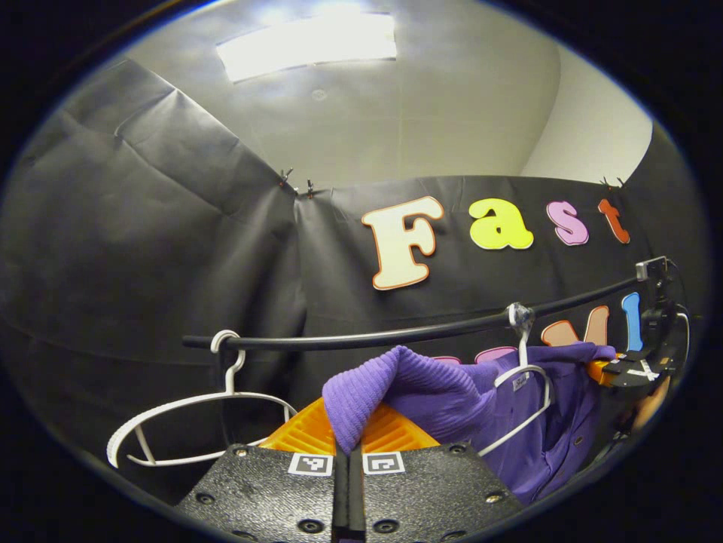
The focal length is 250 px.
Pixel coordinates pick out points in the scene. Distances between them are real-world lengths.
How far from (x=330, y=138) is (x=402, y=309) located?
5.906 ft

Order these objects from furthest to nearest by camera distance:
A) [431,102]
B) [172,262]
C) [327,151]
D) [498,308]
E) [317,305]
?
[327,151] → [431,102] → [317,305] → [498,308] → [172,262]

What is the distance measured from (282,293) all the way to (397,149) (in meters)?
1.83

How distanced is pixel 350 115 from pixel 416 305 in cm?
174.3

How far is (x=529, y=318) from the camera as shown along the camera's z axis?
228 mm

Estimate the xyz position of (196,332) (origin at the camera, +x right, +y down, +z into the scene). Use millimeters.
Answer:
(-281, 119, 331)

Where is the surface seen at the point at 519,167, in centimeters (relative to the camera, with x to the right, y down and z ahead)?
(155.2, -114.3, 176.7)

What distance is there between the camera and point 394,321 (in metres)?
0.63

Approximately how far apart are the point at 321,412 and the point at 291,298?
0.55m

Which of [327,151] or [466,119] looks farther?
[327,151]

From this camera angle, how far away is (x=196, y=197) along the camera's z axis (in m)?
0.41

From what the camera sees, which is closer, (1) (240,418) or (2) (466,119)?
(1) (240,418)

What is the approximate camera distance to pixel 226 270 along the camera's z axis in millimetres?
448

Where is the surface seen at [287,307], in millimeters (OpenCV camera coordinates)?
(-193, 106, 599)

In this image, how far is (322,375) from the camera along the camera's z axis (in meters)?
0.57

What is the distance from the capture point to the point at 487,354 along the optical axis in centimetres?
53.1

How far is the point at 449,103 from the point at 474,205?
1.38 m

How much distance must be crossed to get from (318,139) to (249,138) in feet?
1.96

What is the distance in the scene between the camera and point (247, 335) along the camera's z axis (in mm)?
452

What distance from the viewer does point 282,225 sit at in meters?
0.73

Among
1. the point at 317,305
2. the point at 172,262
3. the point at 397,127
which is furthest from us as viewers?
the point at 397,127

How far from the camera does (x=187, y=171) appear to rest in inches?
14.92
